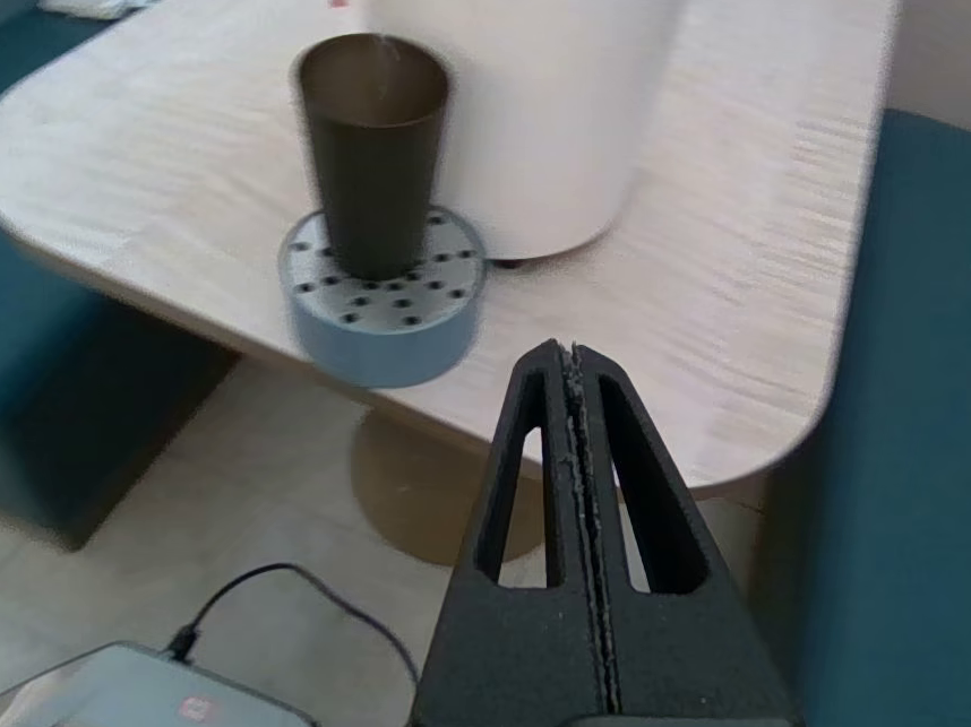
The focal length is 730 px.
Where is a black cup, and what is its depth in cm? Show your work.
Pixel: (372, 79)
Endpoints: (314, 167), (439, 142)
Span in pixels = √((439 − 314)² + (167 − 142)²) = 127 px
Actual span ≈ 6.3 cm
Depth = focal length × actual span ÷ span in pixels = 730 × 6.3 ÷ 127 = 36.2 cm
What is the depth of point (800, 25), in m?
0.78
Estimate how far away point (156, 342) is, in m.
1.03
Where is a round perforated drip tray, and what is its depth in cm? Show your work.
Pixel: (387, 331)
Endpoints: (290, 302), (479, 294)
Span in pixels = √((479 − 290)² + (302 − 294)²) = 189 px
Actual span ≈ 10.8 cm
Depth = focal length × actual span ÷ span in pixels = 730 × 10.8 ÷ 189 = 41.7 cm
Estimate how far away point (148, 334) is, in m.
1.00
